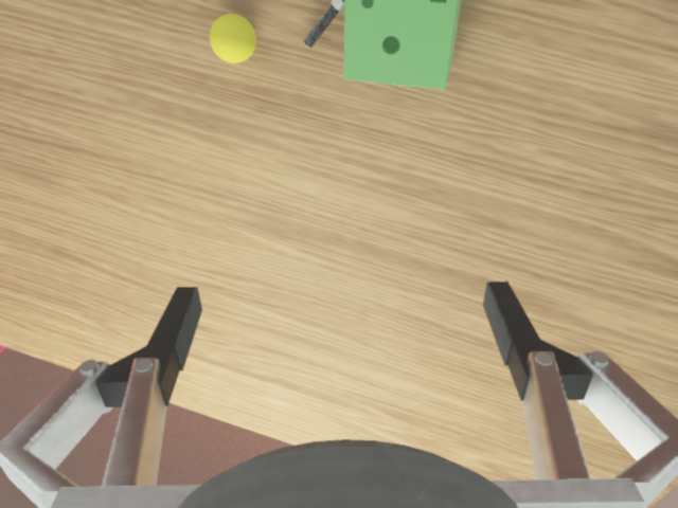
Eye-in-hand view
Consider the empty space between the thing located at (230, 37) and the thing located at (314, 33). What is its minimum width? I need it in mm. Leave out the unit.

45

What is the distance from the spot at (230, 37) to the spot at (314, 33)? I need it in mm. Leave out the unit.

76

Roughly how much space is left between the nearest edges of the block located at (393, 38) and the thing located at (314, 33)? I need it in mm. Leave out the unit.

9

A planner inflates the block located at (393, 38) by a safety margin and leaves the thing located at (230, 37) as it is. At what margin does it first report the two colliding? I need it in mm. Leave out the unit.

96

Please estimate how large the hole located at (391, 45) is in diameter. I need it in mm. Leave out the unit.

15

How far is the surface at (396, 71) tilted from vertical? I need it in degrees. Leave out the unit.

90

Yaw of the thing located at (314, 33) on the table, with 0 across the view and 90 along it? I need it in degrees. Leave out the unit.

51

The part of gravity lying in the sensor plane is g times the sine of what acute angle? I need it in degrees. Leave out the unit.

40

